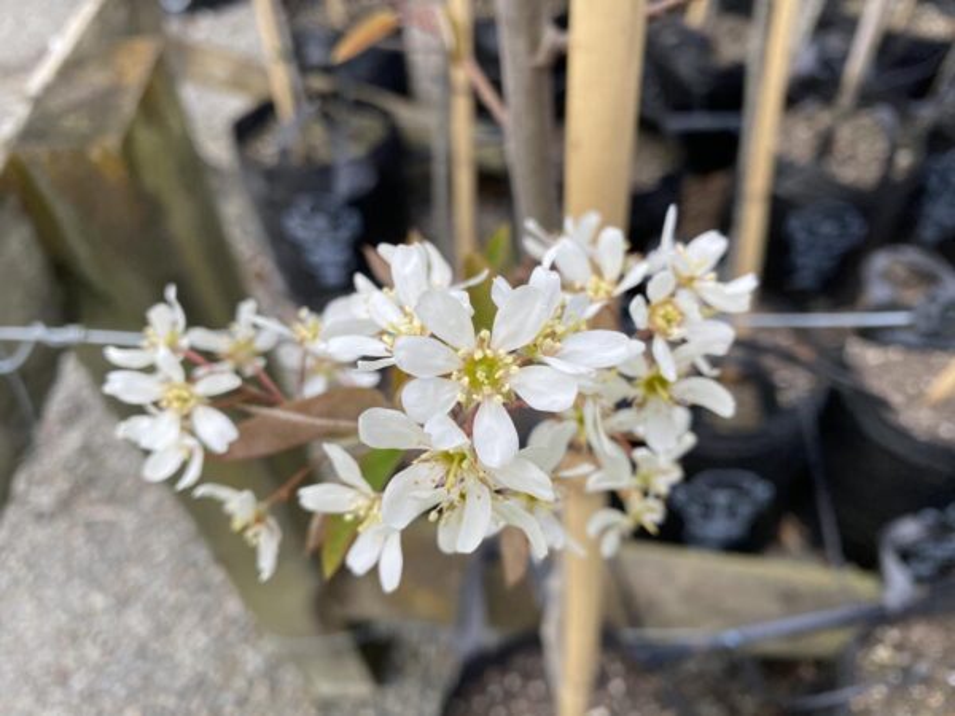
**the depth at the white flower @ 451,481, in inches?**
Approximately 9.0 inches.

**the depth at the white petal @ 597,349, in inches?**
Approximately 8.8 inches.

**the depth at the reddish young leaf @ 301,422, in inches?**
Approximately 10.5 inches.

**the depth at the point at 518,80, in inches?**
Approximately 11.4 inches.

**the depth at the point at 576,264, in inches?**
Approximately 10.4 inches.

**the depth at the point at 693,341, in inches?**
Approximately 10.0 inches.

